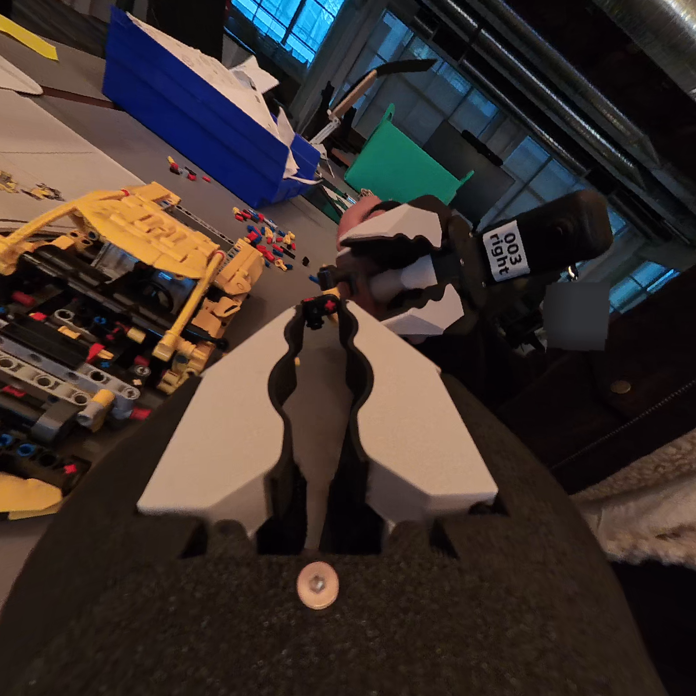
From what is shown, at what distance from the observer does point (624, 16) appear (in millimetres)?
2714

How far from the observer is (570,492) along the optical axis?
0.325 metres

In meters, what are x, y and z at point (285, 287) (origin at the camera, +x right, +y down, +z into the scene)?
(-0.074, -0.071, 0.400)

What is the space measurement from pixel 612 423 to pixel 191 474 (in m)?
0.353

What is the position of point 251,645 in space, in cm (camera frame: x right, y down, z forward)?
(-1.2, 3.7, 4.4)

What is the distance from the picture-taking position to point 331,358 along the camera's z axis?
35.6 centimetres

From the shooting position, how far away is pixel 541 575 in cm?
5.7

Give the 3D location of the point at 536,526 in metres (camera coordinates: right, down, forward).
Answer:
(0.032, 0.030, 0.064)

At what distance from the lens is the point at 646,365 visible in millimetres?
317

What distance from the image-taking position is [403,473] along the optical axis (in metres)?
0.071

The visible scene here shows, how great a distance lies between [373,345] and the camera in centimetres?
10.7

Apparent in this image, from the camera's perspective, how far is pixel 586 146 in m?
5.135

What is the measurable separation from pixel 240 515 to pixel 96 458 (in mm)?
132

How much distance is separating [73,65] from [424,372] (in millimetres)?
702

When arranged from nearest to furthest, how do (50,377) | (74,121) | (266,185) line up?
(50,377)
(74,121)
(266,185)

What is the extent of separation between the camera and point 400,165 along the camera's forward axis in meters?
1.327

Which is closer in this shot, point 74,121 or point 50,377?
point 50,377

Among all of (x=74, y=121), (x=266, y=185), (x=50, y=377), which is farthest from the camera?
(x=266, y=185)

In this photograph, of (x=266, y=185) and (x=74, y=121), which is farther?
(x=266, y=185)

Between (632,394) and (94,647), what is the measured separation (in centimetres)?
38.1

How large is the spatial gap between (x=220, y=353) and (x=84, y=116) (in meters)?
0.373

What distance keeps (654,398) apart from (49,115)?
61.6cm
